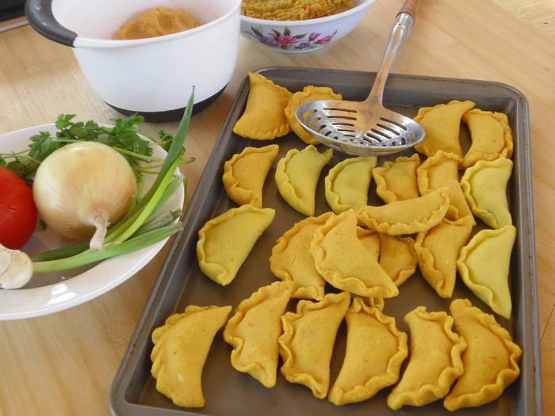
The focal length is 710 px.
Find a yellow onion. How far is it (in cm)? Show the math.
Location: (84, 190)
Opposite edges: (42, 219), (126, 160)
Apparent span = sqrt((126 - 42)^2 + (219 - 160)^2) = 103 px
Actual span: about 7.7 cm
Depth = focal length * actual span / apparent span = 710 * 7.7 / 103 = 53.1 cm
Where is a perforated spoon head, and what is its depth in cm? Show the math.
Location: (358, 127)
Opposite edges: (295, 116), (423, 138)
Apparent span = sqrt((423 - 295)^2 + (138 - 116)^2) = 130 px
Actual span: about 12.1 cm
Depth = focal length * actual span / apparent span = 710 * 12.1 / 130 = 66.1 cm
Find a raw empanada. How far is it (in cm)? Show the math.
Location: (482, 358)
Opposite edges: (481, 311), (482, 404)
Apparent span = sqrt((482 - 481)^2 + (404 - 311)^2) = 93 px
Actual span: about 6.6 cm
Depth = focal length * actual span / apparent span = 710 * 6.6 / 93 = 50.4 cm
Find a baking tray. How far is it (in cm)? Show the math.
Location: (256, 266)
Opposite edges: (116, 374), (529, 162)
Apparent span = sqrt((529 - 116)^2 + (374 - 162)^2) = 464 px
Actual span: about 36.1 cm
Depth = focal length * actual span / apparent span = 710 * 36.1 / 464 = 55.2 cm
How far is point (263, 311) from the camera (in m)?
0.532
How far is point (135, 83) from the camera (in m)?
0.622
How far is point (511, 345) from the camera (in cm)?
50.4
